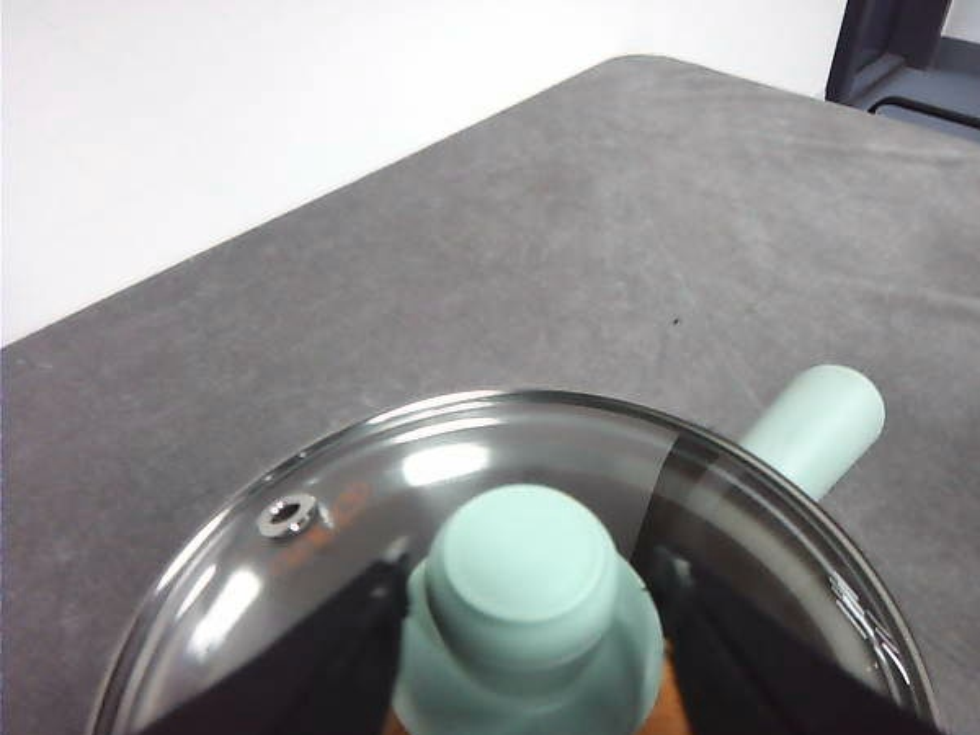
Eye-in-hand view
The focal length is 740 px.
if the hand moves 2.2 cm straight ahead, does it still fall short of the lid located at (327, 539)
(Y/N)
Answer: Y
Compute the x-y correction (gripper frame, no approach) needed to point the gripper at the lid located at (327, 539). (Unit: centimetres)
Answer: left by 5.0 cm, down by 2.3 cm
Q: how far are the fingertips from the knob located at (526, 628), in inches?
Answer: approx. 0.6 in
